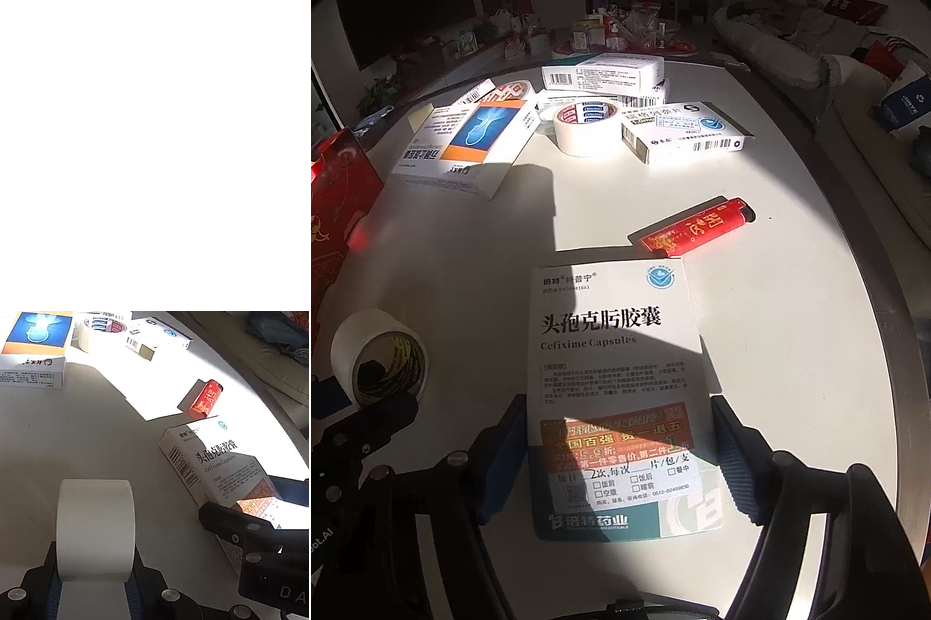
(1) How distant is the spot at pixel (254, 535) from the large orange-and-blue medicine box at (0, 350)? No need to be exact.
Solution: 22 cm
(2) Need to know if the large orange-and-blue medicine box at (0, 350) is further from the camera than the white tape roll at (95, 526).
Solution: yes
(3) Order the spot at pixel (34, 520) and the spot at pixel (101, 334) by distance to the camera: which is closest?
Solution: the spot at pixel (34, 520)
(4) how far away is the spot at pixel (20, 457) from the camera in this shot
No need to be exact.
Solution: 14 cm
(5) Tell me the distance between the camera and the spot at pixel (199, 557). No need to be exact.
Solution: 15 cm
